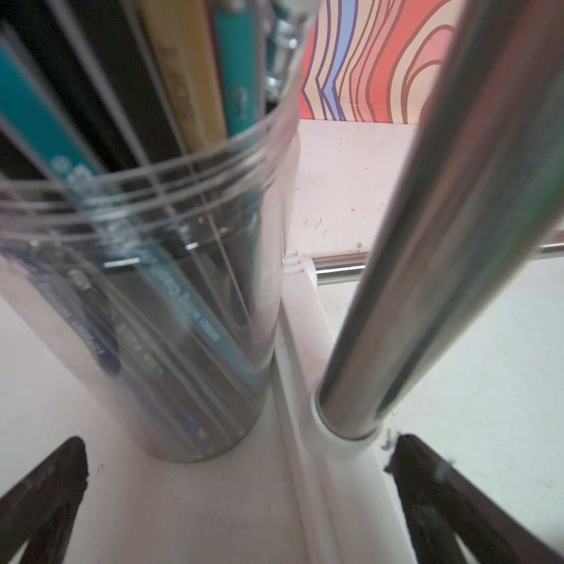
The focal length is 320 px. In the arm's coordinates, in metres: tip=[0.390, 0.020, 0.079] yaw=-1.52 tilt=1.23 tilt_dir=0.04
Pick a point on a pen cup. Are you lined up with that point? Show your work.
Pen cup: at (132, 261)
Spot straight below the gripper: (238, 502)
Error right in the image ≈ -0.021 m
Error up in the image ≈ 0.014 m
Image right, in the arm's axes = (cos(yaw), sin(yaw)) = (cos(-1.52), sin(-1.52)) = (0.051, -0.999)
Image up, in the arm's axes = (-sin(yaw), cos(yaw)) = (0.999, 0.051)
Move = error right × image right + error up × image up = -0.021 × (0.051, -0.999) + 0.014 × (0.999, 0.051) = (0.013, 0.022) m
Goal = tip + move = (0.390, 0.020) + (0.013, 0.022) = (0.403, 0.042) m
Length of the move = √(0.013² + 0.022²) = 0.026 m
Lined up (within 0.02 m)? 0.026 ≥ 0.02, so no
